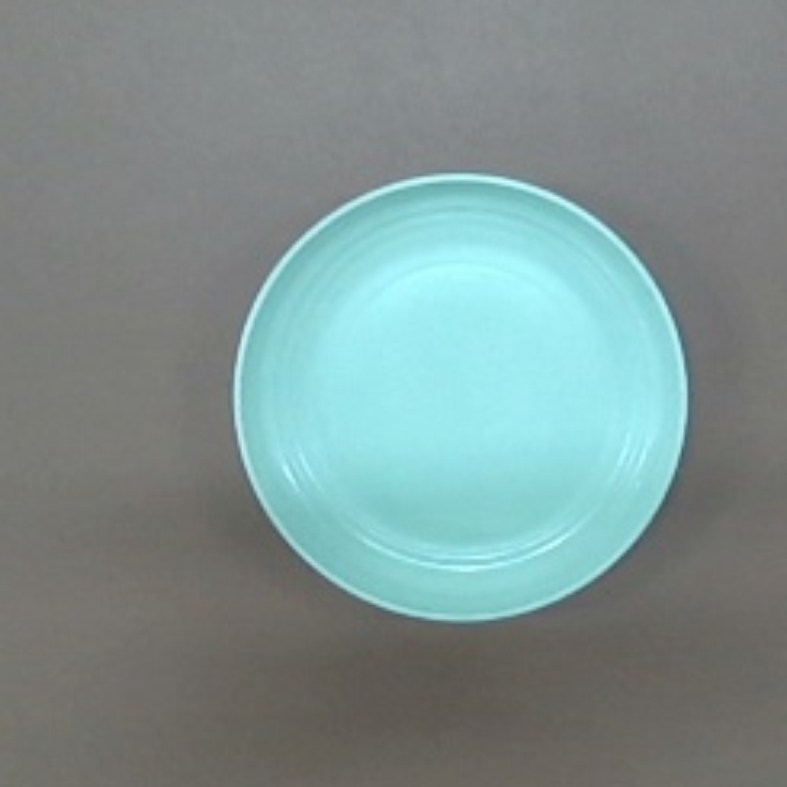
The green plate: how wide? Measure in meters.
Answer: 0.197 metres, roughly.
